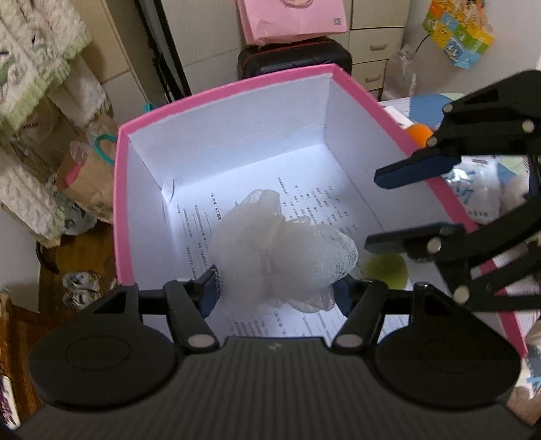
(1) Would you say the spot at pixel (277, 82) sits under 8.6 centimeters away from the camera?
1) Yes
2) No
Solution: 2
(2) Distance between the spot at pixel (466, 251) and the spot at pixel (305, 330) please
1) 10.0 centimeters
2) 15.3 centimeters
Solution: 2
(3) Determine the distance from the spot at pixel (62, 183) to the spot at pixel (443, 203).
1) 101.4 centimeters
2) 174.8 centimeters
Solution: 1
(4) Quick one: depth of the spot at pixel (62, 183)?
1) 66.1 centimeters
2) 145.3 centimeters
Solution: 1
